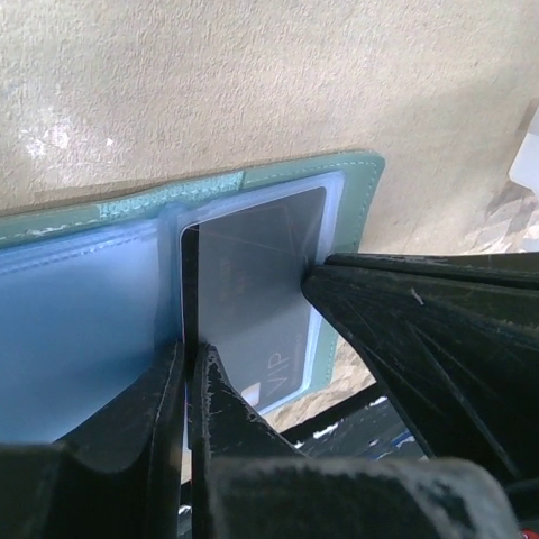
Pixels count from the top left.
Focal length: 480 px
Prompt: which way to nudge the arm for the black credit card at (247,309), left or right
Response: right

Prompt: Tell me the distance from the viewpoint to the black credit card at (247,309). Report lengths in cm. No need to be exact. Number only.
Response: 16

